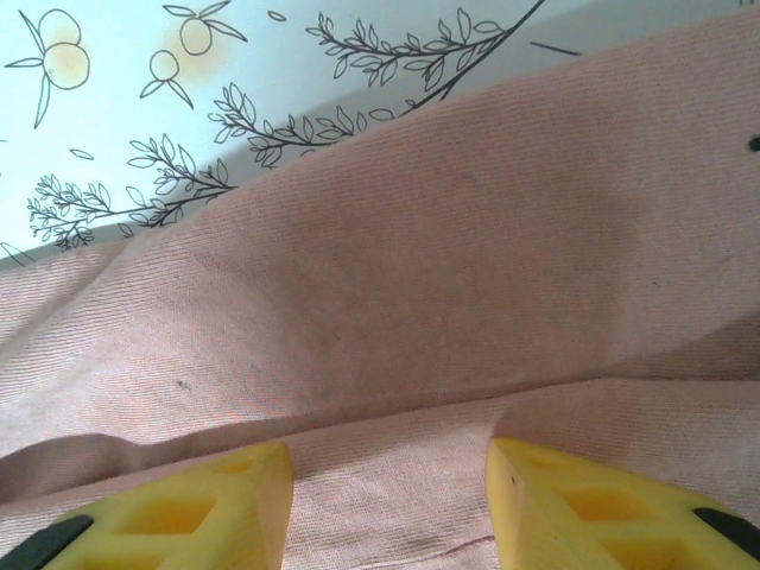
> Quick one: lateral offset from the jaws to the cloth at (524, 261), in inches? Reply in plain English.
Compared with the fingertips, the cloth at (524, 261) sits off to the side by 1.0 inches to the right.
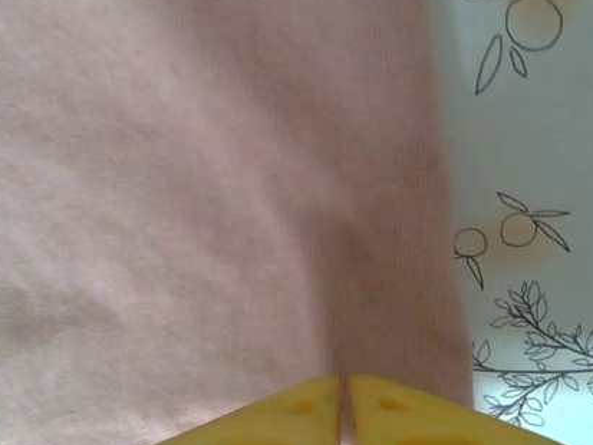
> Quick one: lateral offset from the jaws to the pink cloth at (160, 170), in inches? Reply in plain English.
Compared with the fingertips, the pink cloth at (160, 170) sits off to the side by 1.4 inches to the left.
